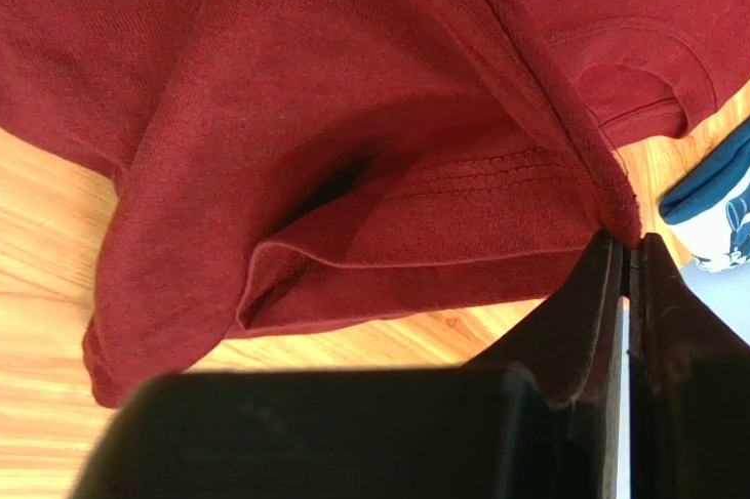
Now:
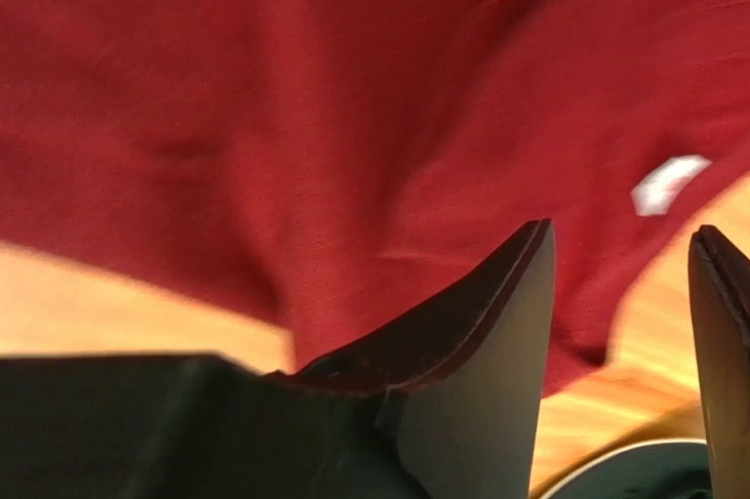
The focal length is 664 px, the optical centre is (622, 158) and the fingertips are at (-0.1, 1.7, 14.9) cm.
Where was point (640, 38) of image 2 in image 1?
[569, 36]
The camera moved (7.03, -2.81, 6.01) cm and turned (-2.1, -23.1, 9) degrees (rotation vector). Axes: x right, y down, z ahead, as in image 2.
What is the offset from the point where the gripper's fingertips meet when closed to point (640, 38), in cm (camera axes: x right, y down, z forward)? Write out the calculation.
Same point in image 1: (569, 36)
Lens distortion: small
Corrected for the turn = (569, 36) rotated by (2.1, 23.1, -9) degrees = (822, -7)
Disparity in x = 822 - 640 = 182 px
Pixels from centre = 822 - 622 = 200 px
Depth = (focal length * move right - pixels from centre * move ahead) / disparity = (664 * 7.03 - 200 * 6.01) / 182 = (4667.92 - 1202) / 182 = 3465.92 / 182 = 19.0 cm
Right of the camera = (x - centre x) * depth / focal length = (640 - 622) * 19.0 / 664 = 0.5 cm
Down from the camera = (y - centre y) * depth / focal length = (38 - 158) * 19.0 / 664 = -3.4 cm
Offset = (right, down, depth) - fingertips = (0.5, -3.4, 19.0) - (-0.1, 1.7, 14.9) = (0.6, -5.1, 4.1) cm
Would the fingertips close on that exact spot? no
